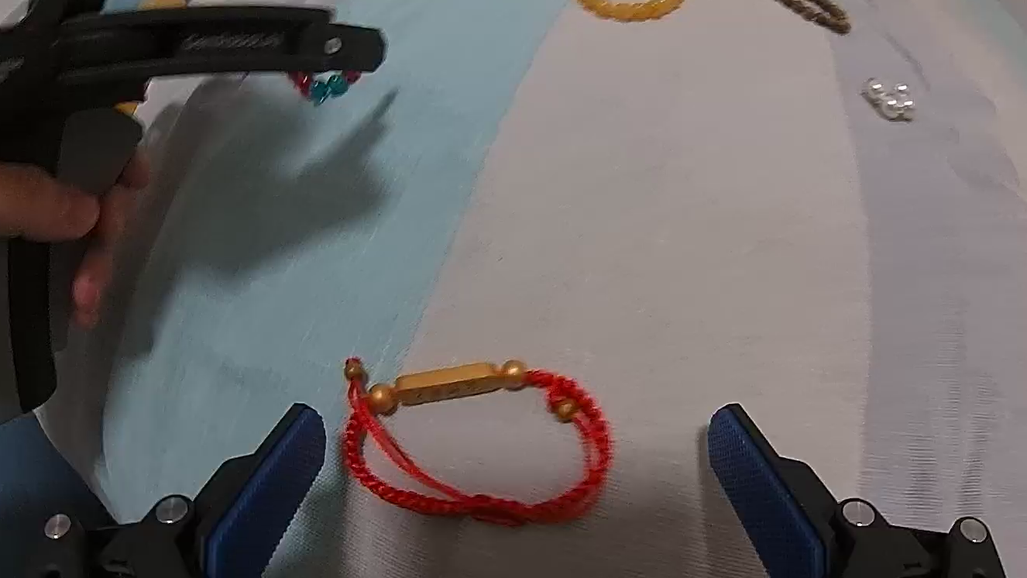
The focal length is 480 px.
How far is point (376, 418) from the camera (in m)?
0.130
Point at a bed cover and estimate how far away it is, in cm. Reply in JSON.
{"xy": [678, 212], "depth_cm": 15.8}
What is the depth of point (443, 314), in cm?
14.7
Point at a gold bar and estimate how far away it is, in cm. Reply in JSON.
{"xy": [463, 380], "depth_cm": 12.8}
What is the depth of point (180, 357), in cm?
14.6
